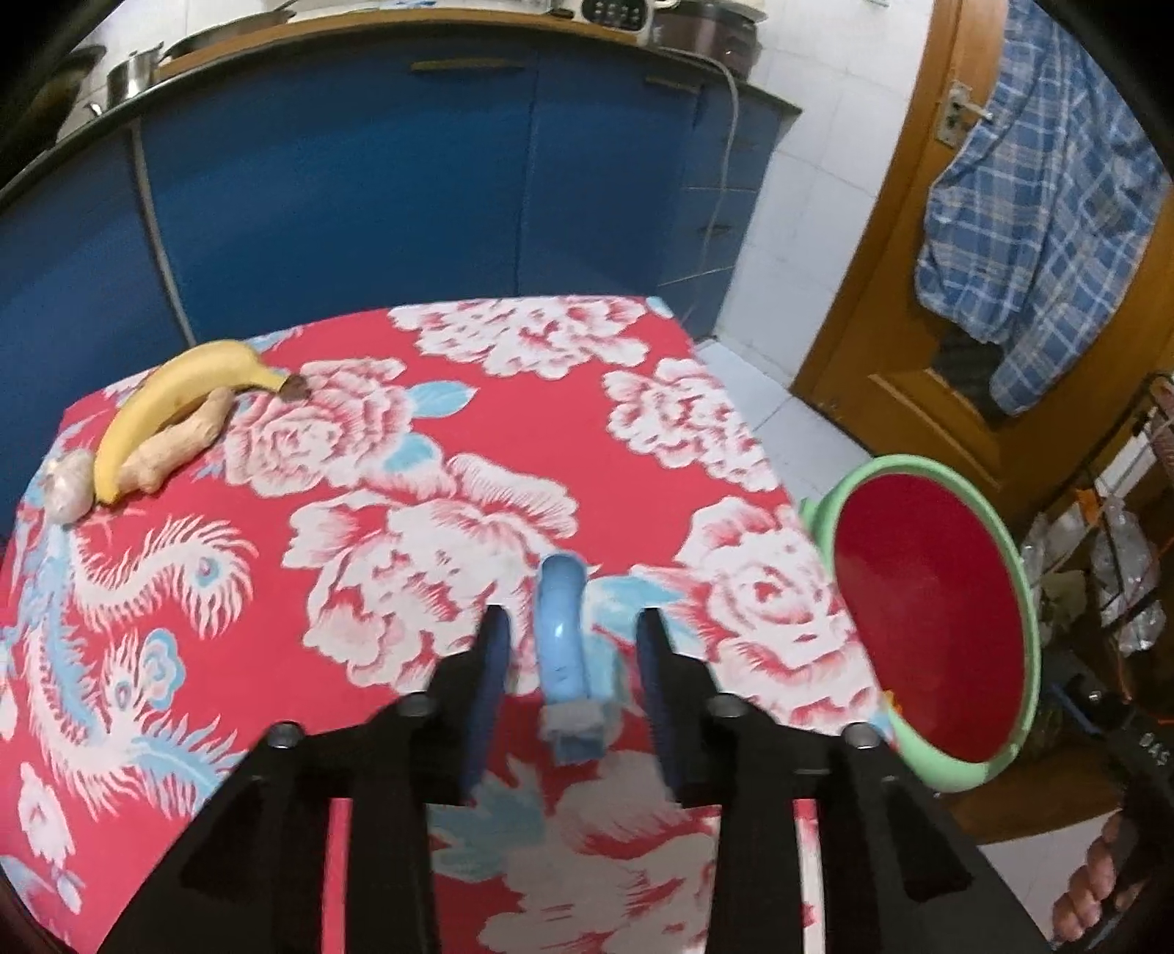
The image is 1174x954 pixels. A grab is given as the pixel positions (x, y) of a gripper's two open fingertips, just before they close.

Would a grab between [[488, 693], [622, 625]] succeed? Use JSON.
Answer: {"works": true}

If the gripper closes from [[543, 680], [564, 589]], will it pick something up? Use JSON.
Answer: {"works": false, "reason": "too_narrow"}

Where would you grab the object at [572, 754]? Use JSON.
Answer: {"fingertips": [[503, 672], [607, 662]]}

